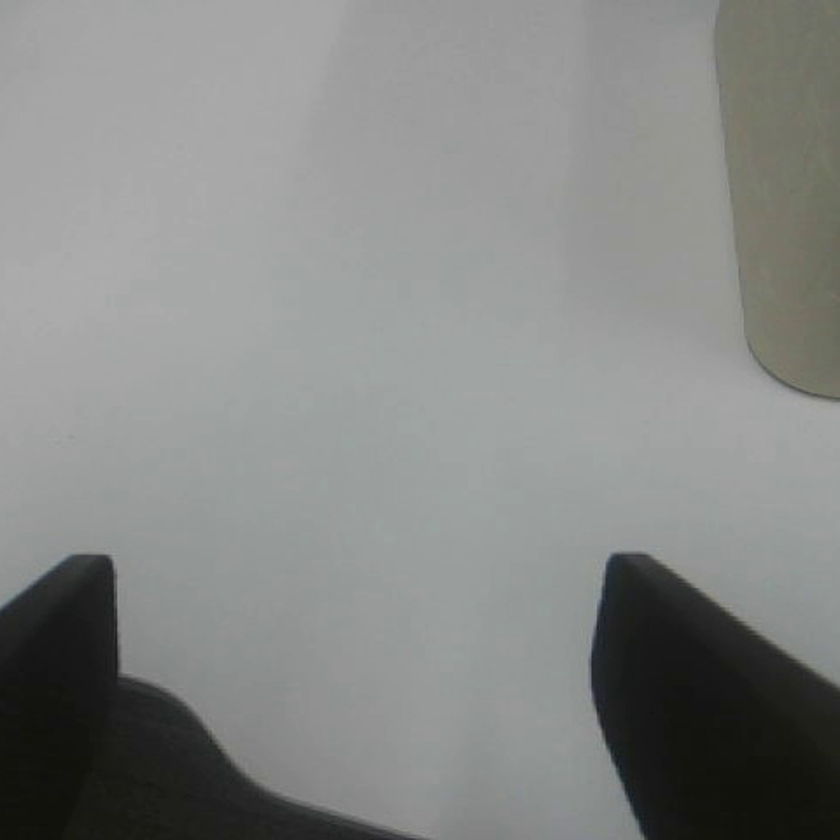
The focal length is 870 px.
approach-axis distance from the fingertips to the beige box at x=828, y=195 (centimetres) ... 24.4
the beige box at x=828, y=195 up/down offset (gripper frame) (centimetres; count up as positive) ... +2.0
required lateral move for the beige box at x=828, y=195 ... right
